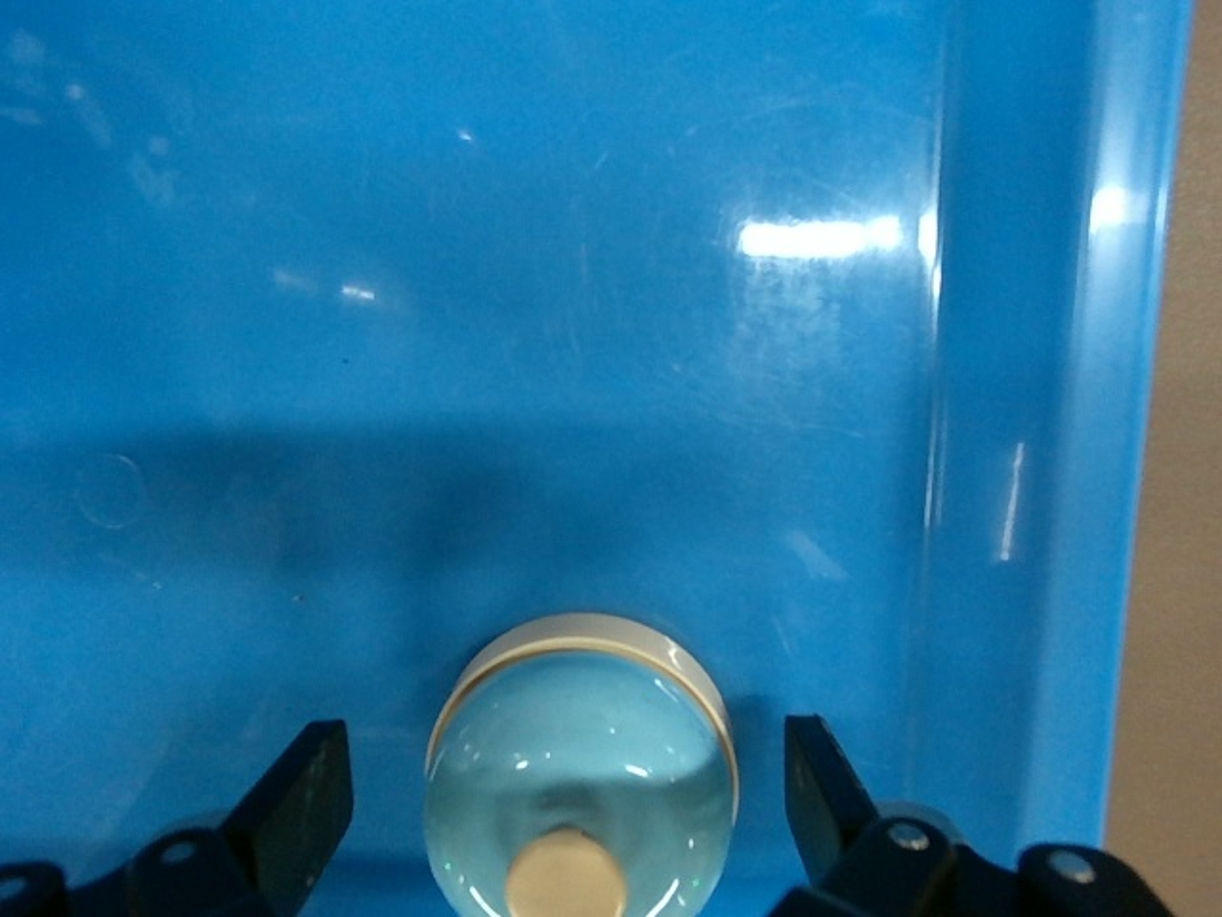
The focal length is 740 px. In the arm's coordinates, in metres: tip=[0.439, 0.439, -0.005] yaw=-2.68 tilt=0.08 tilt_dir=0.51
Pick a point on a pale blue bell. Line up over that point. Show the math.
Pale blue bell: pixel (585, 763)
Going straight down, the gripper lands at: (566, 730)
Gap right in the image ≈ 0.008 m
Gap up in the image ≈ 0.013 m, ignoring height (the point only appears below the landing spot because of the viewpoint)
Image right, in the arm's axes = (cos(yaw), sin(yaw)) = (cos(-2.68), sin(-2.68)) = (-0.895, -0.445)
Image up, in the arm's axes = (-sin(yaw), cos(yaw)) = (0.445, -0.895)
Move = gap right × image right + gap up × image up = 0.008 × (-0.895, -0.445) + 0.013 × (0.445, -0.895) = (-0.001, -0.015) m
Target = tip + move = (0.439, 0.439) + (-0.001, -0.015) = (0.438, 0.424) m
Length of the move = √((-0.001)² + (-0.015)²) = 0.015 m
Lined up to begin with (within 0.02 m)? 0.015 < 0.02, so yes
